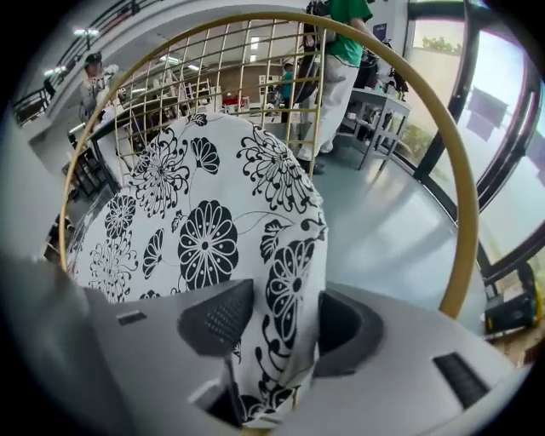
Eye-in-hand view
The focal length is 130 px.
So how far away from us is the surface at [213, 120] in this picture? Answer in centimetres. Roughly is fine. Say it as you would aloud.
fourteen centimetres
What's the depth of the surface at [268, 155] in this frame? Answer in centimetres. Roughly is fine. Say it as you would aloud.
thirteen centimetres
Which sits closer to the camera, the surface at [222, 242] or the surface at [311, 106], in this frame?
the surface at [222, 242]
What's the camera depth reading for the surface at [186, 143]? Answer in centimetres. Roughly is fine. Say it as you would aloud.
fifteen centimetres
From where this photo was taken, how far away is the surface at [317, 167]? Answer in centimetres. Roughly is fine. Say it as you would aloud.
one hundred nine centimetres
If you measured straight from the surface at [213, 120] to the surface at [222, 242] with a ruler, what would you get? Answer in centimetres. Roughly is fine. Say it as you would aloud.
sixteen centimetres
